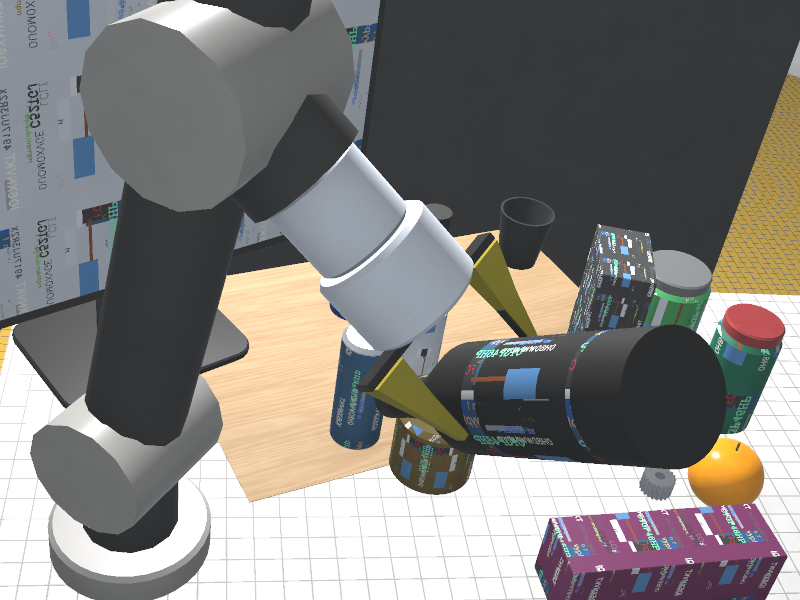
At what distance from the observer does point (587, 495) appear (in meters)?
1.106

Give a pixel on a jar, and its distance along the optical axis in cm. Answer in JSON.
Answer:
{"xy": [746, 358], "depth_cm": 114.4}

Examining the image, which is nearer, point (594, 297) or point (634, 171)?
point (594, 297)

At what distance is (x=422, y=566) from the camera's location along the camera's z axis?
1.001m

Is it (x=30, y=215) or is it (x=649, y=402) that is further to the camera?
(x=30, y=215)

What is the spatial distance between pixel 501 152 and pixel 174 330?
96.8 cm

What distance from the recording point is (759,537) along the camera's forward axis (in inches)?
39.14

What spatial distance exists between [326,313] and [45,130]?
42.7 cm

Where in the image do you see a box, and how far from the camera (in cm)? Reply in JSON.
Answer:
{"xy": [661, 555], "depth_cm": 96.0}

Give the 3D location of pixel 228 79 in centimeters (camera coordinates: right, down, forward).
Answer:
(-8.6, -11.1, 53.9)

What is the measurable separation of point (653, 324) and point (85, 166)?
0.681 meters

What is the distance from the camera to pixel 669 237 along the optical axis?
1.788 meters

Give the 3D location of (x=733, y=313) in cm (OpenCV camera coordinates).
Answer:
(36.0, 1.5, 116.2)

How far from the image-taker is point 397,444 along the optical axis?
41.83 inches

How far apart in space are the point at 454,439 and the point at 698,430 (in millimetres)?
178

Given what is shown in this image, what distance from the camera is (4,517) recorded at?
981 millimetres

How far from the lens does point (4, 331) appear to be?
2135 mm

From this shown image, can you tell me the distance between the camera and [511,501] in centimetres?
108.4

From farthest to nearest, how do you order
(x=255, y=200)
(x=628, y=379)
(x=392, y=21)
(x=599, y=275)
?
(x=392, y=21) → (x=599, y=275) → (x=255, y=200) → (x=628, y=379)
